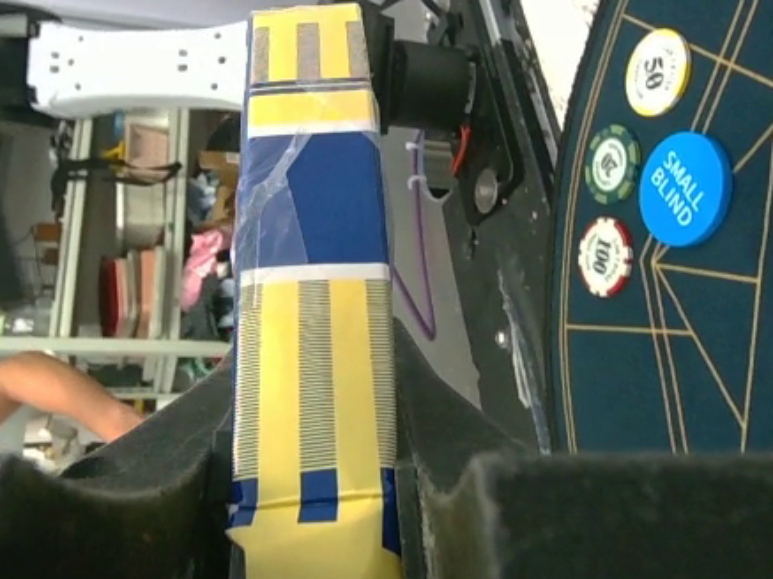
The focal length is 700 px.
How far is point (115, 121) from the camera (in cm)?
248.8
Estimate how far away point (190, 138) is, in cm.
252.9
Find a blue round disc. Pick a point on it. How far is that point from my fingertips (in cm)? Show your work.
Where the fingertips would meet: pixel (337, 330), depth ≈ 14.9 cm
Blue round disc: pixel (687, 172), depth ≈ 30.0 cm
Forward = object depth - fingertip depth = 30.0 - 14.9 = 15.1 cm
Right of the fingertips ≈ 14.6 cm
Down from the fingertips ≈ -4.8 cm
Distance = √(forward² + right² + down²) = √(15.1² + 14.6² + (-4.8)²) = 21.5 cm
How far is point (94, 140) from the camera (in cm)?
242.6
